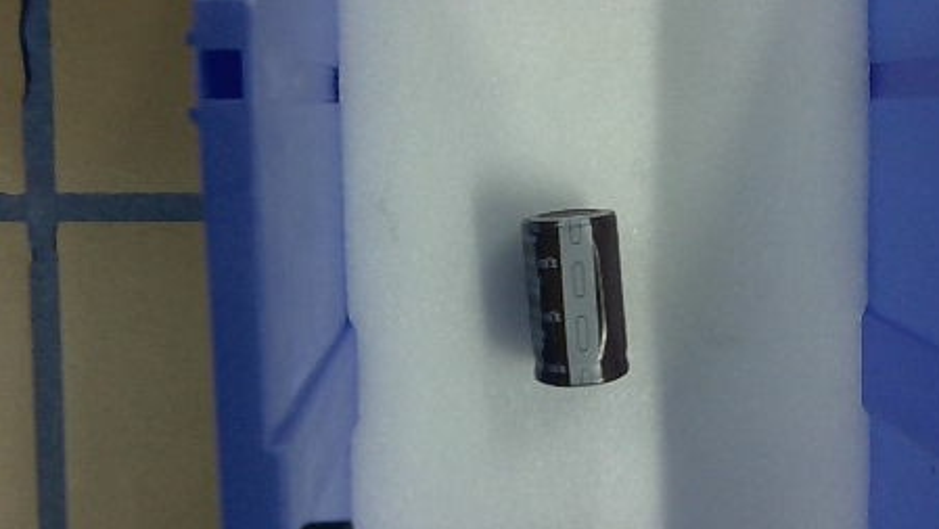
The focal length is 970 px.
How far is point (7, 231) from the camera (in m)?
0.330
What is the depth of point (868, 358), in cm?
34.4
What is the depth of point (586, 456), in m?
0.341
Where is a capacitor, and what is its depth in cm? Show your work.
Position in the image: (574, 266)
Edges: (568, 209), (582, 386)
Apparent size = √((582 − 568)² + (386 − 209)²) = 178 px
Physical size ≈ 5.6 cm
Depth = focal length × physical size / apparent size = 970 × 5.6 / 178 = 30.5 cm
